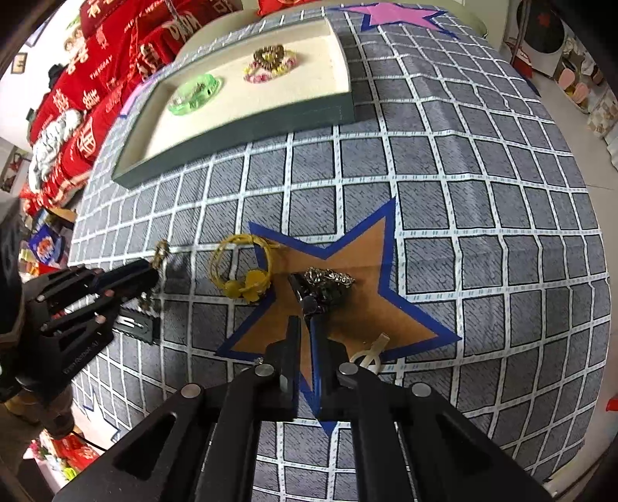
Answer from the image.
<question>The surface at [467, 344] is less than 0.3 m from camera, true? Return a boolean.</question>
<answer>True</answer>
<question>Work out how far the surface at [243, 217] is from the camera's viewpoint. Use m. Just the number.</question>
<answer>0.178</answer>
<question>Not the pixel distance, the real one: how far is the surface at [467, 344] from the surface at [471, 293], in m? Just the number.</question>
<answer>0.033</answer>
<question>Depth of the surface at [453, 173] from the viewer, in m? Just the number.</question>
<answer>0.140</answer>
